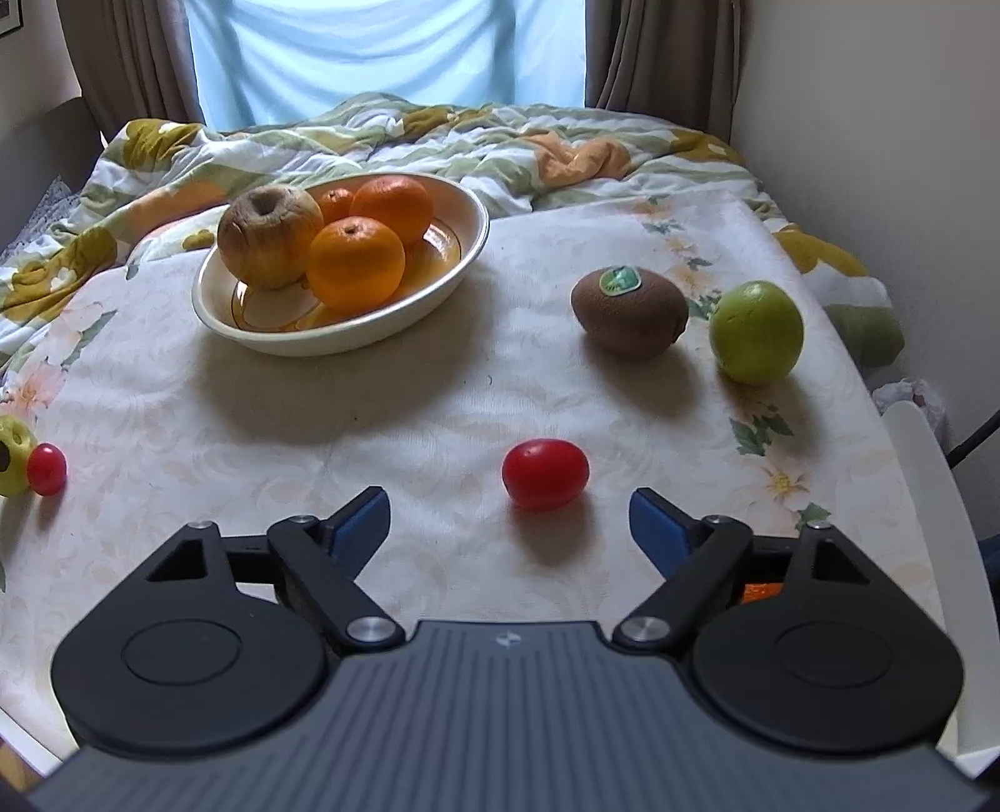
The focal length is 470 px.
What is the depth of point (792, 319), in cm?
19.7
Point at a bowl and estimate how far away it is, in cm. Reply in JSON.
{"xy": [350, 325], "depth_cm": 20.7}
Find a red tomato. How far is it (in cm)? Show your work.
Position in the image: (545, 474)
Opposite edges: (503, 482), (588, 465)
Apparent size = sqrt((588 - 503)**2 + (482 - 465)**2) = 87 px
Actual size ~ 3.4 cm
Depth = focal length * actual size / apparent size = 470 * 3.4 / 87 = 18.4 cm
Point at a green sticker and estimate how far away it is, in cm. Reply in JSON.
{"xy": [621, 280], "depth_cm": 21.9}
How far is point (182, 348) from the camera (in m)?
0.251
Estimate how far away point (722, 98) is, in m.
1.036
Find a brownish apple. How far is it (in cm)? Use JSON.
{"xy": [269, 237], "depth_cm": 23.5}
